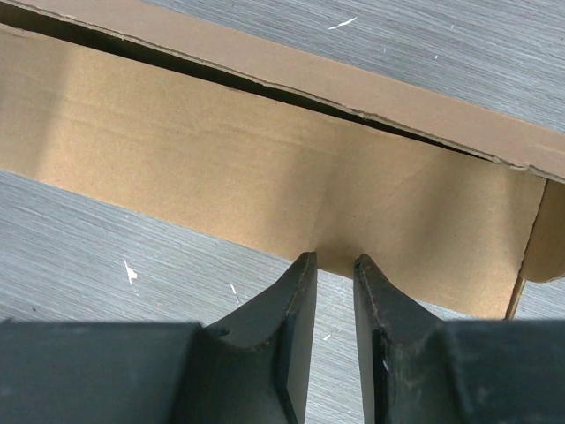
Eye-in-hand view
Q1. aligned with the plain brown corrugated cardboard box at (244, 139) within 1in?
A. No
B. Yes
A1. A

Q2. Going 1in along the direction the fingers point: short of the plain brown corrugated cardboard box at (244, 139) still?
A. No
B. Yes
A2. B

